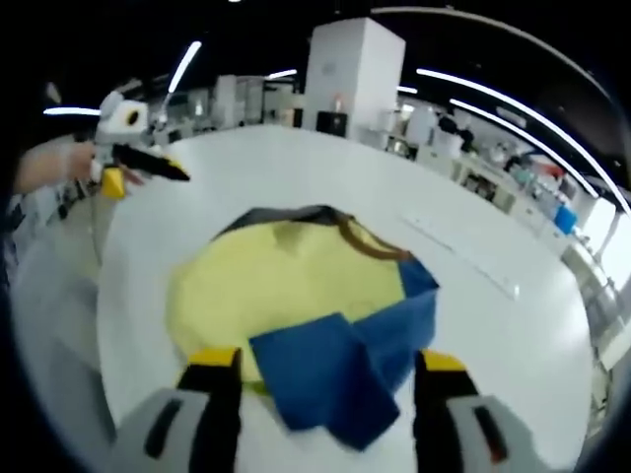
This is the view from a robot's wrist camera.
How far off is pixel (254, 392) from whoever took this picture (cm)? Just the number.
Answer:
14.3
How much further from the lens than pixel (320, 93) is pixel (488, 199) (cm)? Just the number.
Answer:
107.1
Find the depth of pixel (265, 339). Give it in cm. Just the number.
Answer:
14.9
How do pixel (232, 107) and pixel (318, 216) compare, which is closer to the camera?
Answer:
pixel (318, 216)
From this vantage point, how far off is pixel (335, 419) (cm)? Just the number.
Answer:
12.9
what is distance between pixel (318, 216) and pixel (488, 199)
Give it in cm. Just the number.
Answer:
485.2
Distance of pixel (320, 93) relative to pixel (232, 107) (cm)? Just the number.
Answer:
366.3
